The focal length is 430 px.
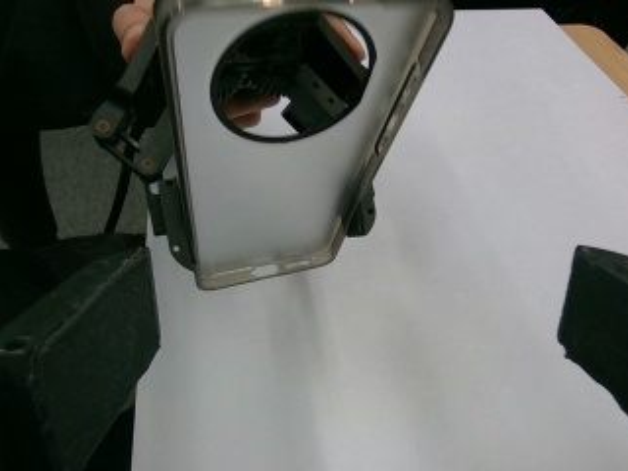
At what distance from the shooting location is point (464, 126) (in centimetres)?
41.4

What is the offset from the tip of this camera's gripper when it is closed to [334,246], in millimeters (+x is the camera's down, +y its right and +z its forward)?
(0, 1, 124)

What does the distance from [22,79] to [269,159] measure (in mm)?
217

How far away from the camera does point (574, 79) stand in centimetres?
48.4

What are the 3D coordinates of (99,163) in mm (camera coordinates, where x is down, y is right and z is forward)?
(-208, -624, 1242)

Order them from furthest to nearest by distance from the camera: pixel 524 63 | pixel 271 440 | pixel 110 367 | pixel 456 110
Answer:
pixel 524 63 > pixel 456 110 > pixel 271 440 > pixel 110 367

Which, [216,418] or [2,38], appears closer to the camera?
[216,418]

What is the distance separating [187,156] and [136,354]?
0.269 feet

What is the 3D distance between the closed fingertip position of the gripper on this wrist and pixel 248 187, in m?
0.075

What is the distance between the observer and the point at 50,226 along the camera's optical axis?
0.537 m

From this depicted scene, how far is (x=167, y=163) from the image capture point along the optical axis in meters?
0.183

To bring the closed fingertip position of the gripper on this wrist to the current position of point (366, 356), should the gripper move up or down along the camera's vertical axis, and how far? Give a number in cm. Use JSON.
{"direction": "down", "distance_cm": 6.9}

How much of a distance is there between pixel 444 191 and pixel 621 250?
14.4cm

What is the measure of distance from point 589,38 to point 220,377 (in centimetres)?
65.4

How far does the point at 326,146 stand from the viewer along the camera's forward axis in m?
0.166

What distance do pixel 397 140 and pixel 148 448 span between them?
1.019 ft

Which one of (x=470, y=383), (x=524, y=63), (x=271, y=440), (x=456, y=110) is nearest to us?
(x=271, y=440)

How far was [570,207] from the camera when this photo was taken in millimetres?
358

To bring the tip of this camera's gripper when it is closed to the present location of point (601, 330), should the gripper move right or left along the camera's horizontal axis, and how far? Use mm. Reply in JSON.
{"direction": "right", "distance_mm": 43}

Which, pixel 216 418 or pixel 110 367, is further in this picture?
pixel 216 418

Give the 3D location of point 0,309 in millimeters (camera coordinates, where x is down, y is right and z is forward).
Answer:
(48, -204, 279)

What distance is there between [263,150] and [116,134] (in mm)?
66

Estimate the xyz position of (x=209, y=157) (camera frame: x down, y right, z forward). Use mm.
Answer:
(-27, -37, 151)

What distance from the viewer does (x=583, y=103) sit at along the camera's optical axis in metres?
0.456

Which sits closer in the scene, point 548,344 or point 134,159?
point 134,159

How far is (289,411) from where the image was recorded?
0.797 feet

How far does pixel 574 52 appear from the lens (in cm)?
52.2
